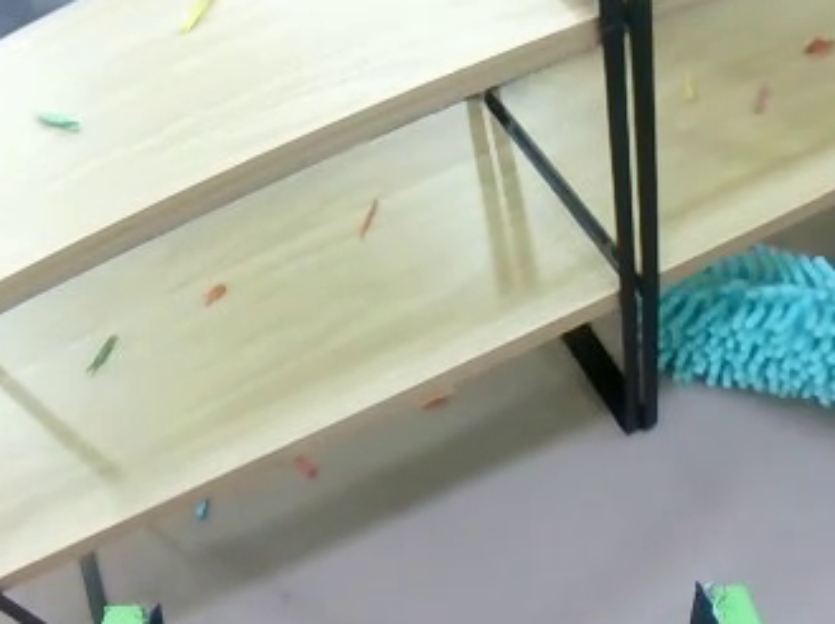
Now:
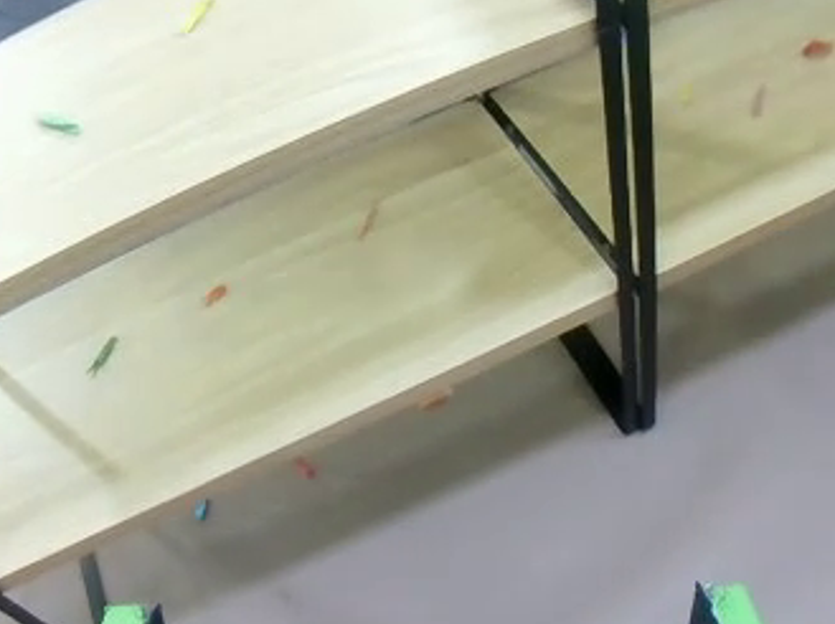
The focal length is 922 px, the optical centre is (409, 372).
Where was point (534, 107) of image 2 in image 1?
[535, 105]
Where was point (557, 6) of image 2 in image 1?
[559, 4]
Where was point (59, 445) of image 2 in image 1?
[59, 444]
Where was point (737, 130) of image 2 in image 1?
[740, 128]
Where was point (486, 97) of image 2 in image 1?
[488, 95]
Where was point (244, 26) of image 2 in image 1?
[246, 24]
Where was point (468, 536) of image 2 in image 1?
[469, 536]
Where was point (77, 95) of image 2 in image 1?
[77, 93]
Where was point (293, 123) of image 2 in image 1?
[294, 120]
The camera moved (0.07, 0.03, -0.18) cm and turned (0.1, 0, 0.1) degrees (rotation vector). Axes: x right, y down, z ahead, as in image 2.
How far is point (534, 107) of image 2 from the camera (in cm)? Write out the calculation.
In image 1: (535, 105)
Lens distortion: too large to triangulate
Depth: about 59.5 cm
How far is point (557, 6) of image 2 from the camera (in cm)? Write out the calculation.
In image 1: (559, 4)
Lens distortion: too large to triangulate
Depth: about 35.9 cm
